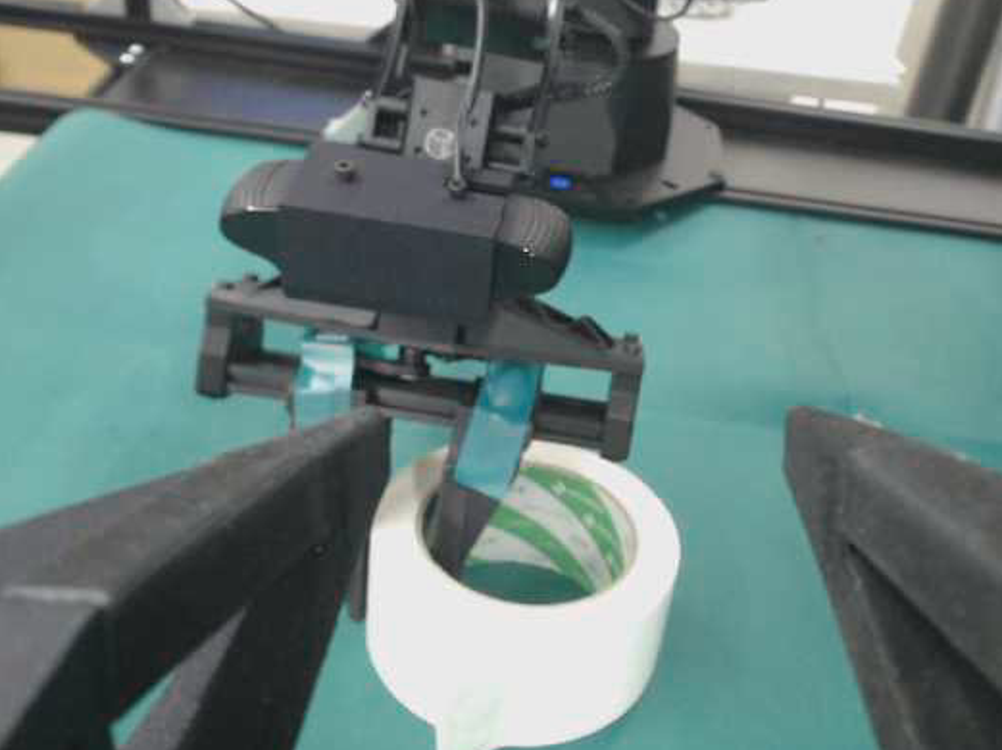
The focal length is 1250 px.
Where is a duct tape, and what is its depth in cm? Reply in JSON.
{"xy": [499, 672], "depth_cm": 37.6}
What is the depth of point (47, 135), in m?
0.816
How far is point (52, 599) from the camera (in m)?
0.084
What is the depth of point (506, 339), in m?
0.367
